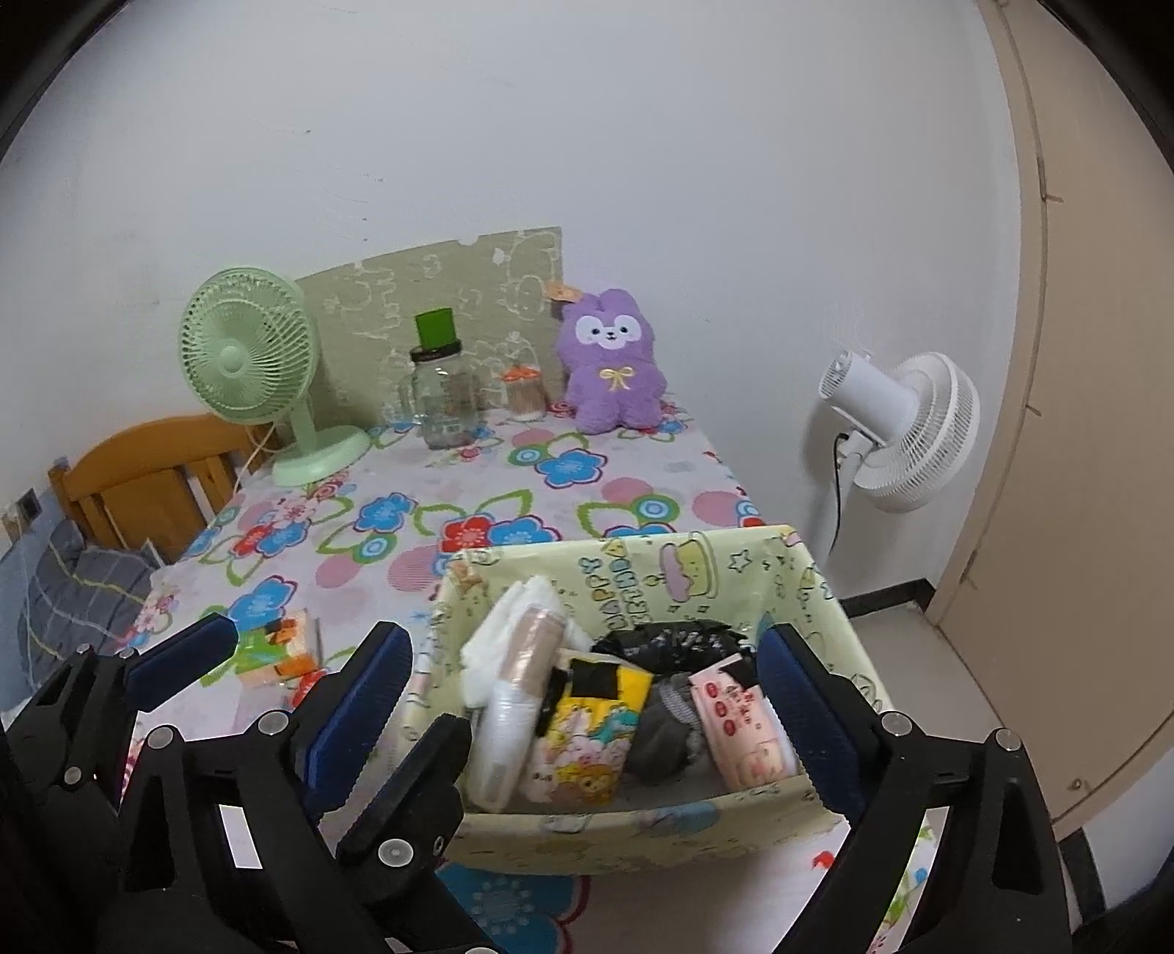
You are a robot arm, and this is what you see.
Q: Would the purple plush rabbit need a longer hook than the small orange-marked packet near <282, 649> to pull it in to the camera?
A: yes
Q: In a horizontally flipped copy of this photo, is the red-and-white packet near <742, 726> to the right or left of the white cloth roll?
A: left
Q: Which of the yellow cartoon packet near <594, 726> or the purple plush rabbit could a straight wire from the camera reach only using the longer length?
A: the purple plush rabbit
Q: Were the small orange-marked packet near <282, 649> and the purple plush rabbit swapped, would the camera then see the small orange-marked packet near <282, 649> to the left or right of the purple plush rabbit?
A: right
Q: If you reflected this image in a mirror held along its bottom edge, would the reflection show the red-and-white packet near <742, 726> to the right or left of the white cloth roll?
A: right
Q: If you numbered the purple plush rabbit and the small orange-marked packet near <282, 649> from right to left, which would get number 1: the small orange-marked packet near <282, 649> or the purple plush rabbit?
A: the purple plush rabbit
